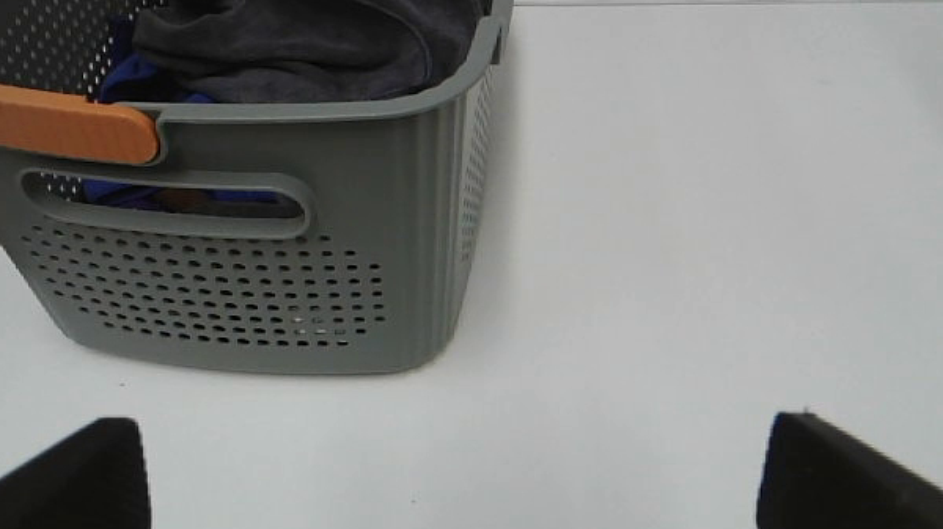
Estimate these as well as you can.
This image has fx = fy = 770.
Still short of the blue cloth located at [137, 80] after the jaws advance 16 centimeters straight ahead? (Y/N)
Y
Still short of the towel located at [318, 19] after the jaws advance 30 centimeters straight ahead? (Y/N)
Y
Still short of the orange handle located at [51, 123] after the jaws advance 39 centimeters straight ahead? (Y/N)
N
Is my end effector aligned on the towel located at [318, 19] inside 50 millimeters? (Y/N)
N
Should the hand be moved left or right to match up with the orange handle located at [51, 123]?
left
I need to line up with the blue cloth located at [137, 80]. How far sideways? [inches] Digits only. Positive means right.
-7.6
